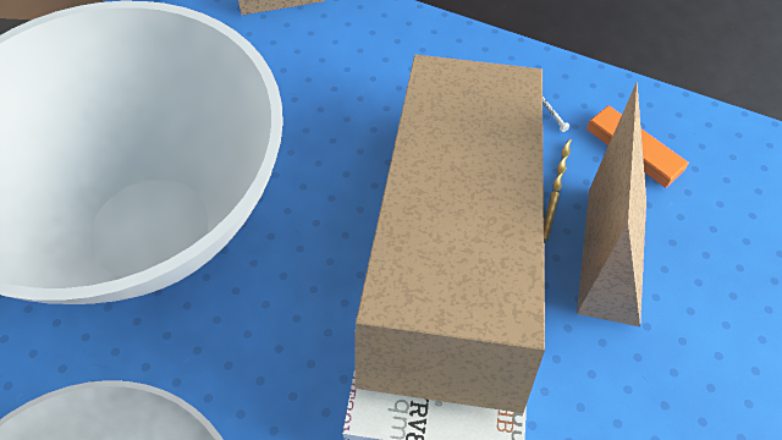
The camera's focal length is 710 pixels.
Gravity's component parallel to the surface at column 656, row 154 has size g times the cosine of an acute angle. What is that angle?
About 90°.

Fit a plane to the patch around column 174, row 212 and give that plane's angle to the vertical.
About 90°.

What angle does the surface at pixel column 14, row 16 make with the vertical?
About 90°.

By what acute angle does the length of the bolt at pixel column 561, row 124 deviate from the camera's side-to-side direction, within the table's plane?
About 63°.

